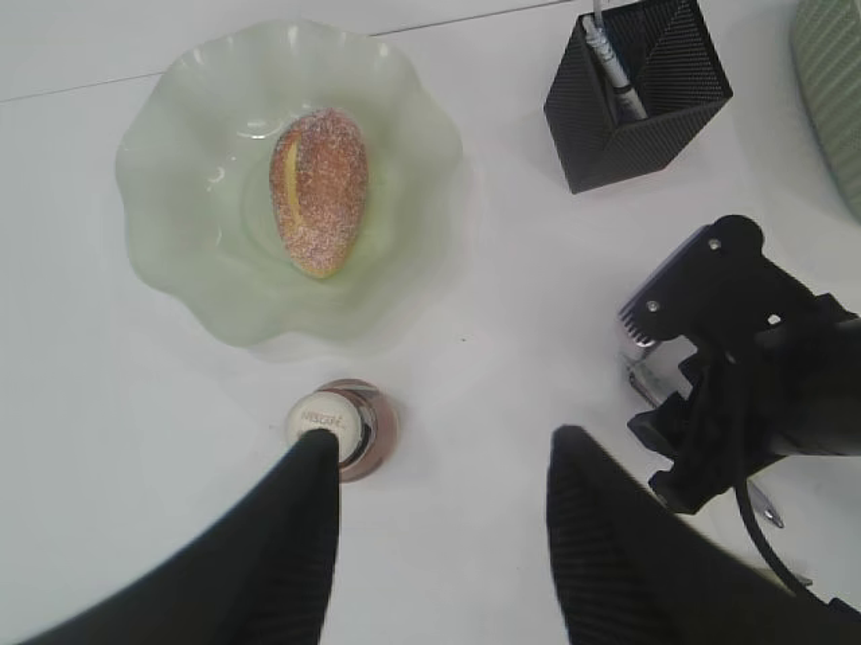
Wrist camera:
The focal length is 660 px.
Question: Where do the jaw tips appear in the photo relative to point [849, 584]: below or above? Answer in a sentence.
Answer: In the photo, the jaw tips are above point [849, 584].

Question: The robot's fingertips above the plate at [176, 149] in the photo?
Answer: No.

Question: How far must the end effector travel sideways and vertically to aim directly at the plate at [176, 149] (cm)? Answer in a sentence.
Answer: Relative to where the gripper currently aims, the plate lies 18 centimetres to the left and 1 centimetre up.

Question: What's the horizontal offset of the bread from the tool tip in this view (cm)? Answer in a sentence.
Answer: Lining my fingers up with the bread takes a sideways move of 7 centimetres to the left.

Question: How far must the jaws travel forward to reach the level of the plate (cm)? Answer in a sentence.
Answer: Along the tool axis, the plate sits beyond the tool tip by 35 centimetres.

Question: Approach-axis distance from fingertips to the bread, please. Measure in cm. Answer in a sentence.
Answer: Along where the gripper points, the separation between its tips and the bread is 31 centimetres.

